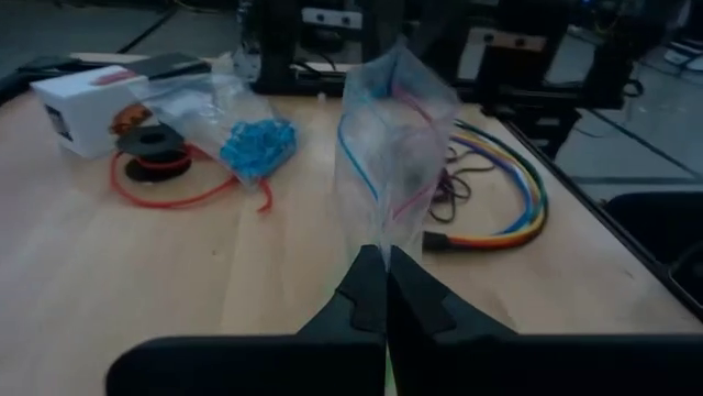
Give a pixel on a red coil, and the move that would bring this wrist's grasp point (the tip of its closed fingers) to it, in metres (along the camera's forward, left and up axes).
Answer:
(165, 165), offset (0.265, 0.210, 0.057)

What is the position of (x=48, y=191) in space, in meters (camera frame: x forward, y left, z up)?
(0.342, 0.297, 0.009)

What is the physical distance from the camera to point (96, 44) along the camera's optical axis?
2.911m

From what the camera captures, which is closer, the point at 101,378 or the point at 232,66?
the point at 101,378

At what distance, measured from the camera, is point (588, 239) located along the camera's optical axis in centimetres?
35.4

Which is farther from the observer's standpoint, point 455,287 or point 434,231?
point 434,231

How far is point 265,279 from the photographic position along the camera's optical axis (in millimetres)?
280

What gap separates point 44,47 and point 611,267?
3800 mm

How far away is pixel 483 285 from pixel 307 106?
0.388 m

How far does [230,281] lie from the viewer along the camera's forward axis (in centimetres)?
27.6

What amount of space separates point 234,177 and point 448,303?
0.346m

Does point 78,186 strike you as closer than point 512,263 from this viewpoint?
No

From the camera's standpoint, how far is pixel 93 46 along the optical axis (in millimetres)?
2880

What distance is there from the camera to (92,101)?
1.220ft

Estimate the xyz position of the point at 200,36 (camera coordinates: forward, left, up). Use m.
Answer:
(3.367, 1.465, 1.566)

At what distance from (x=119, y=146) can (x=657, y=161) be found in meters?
2.809

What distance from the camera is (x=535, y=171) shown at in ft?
1.440

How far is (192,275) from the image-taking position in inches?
10.91
